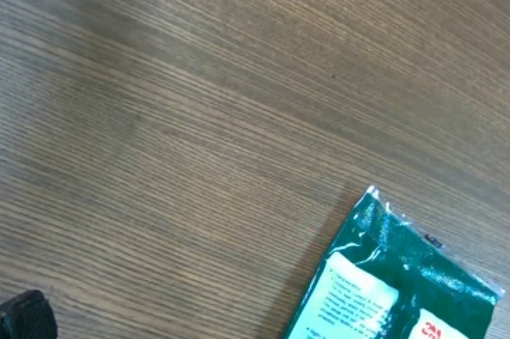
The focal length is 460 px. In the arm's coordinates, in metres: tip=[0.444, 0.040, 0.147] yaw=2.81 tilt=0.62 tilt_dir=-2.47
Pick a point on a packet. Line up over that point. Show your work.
Packet: pixel (386, 328)
Spot straight below the gripper: (180, 233)
Gap right in the picture ≈ 0.120 m
Gap up in the picture ≈ -0.058 m
Picture right, in the arm's axes = (cos(yaw), sin(yaw)) = (cos(2.81), sin(2.81)) = (-0.946, 0.326)
Picture up, in the arm's axes = (-sin(yaw), cos(yaw)) = (-0.326, -0.946)
Move = gap right · picture right + gap up · picture up = 0.120 · (-0.946, 0.326) + (-0.058) · (-0.326, -0.946) = (-0.095, 0.094) m
Goal = tip + move = (0.444, 0.040) + (-0.095, 0.094) = (0.349, 0.134) m
Distance to move = √((-0.095)² + 0.094²) = 0.134 m
Lined up before the move (within 0.02 m)? 0.134 ≥ 0.02, so no
